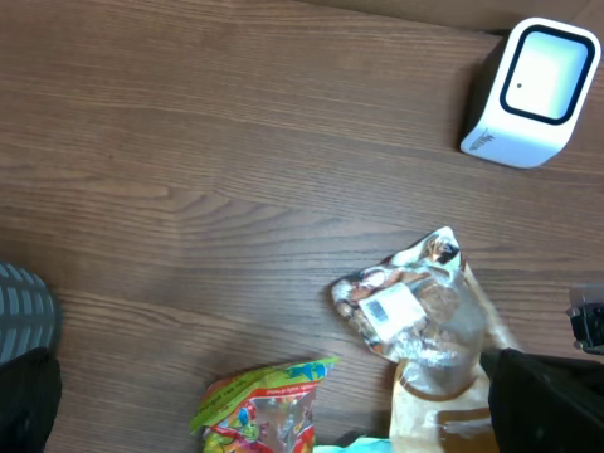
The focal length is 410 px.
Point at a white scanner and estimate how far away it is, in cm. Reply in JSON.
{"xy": [530, 92], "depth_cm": 39.7}
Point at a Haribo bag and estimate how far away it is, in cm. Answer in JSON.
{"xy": [262, 409], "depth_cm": 35.6}
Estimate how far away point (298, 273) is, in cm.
42.8
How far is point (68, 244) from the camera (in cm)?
42.8
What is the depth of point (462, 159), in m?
0.457
